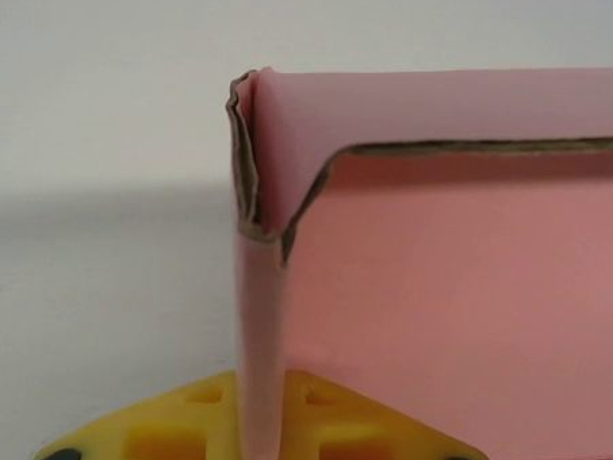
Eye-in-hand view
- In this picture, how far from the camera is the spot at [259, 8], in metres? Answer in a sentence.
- From where the picture was taken, the spot at [259, 8] is about 0.402 m away.
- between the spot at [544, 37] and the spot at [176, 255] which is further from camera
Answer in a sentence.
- When the spot at [544, 37] and the spot at [176, 255] are compared by camera distance, the farther is the spot at [544, 37].
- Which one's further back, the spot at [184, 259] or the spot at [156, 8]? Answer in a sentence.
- Given the spot at [184, 259] and the spot at [156, 8], the farther one from the lens is the spot at [156, 8].
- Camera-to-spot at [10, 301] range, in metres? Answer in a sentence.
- Along the camera's viewing axis, the spot at [10, 301] is 0.228 m out.
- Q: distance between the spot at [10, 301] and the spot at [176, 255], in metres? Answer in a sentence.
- The distance from the spot at [10, 301] to the spot at [176, 255] is 0.076 m.
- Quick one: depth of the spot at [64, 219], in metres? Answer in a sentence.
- Along the camera's viewing axis, the spot at [64, 219] is 0.259 m out.
